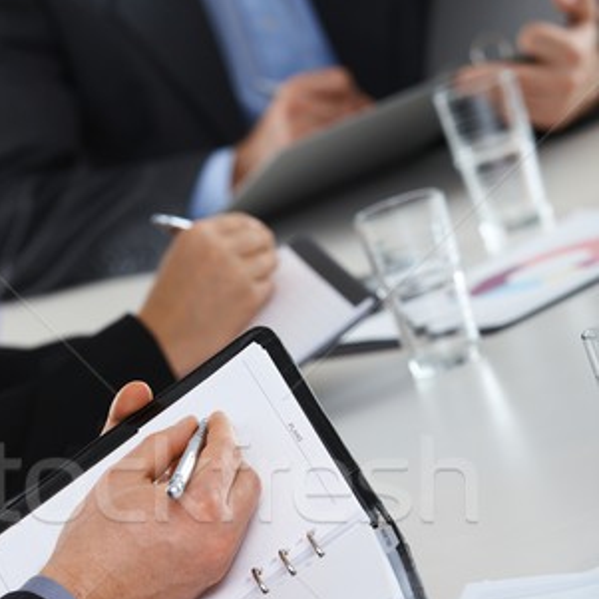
how long the glass of water seen at column 420, row 279 in real life
=> ~0.14 m
What distance separates the glass of water seen at column 420, row 279 from the camera?
=> ~2.05 m
Would the glass of water seen at column 420, row 279 make it through a 0.049 m-wide passage?
=> no
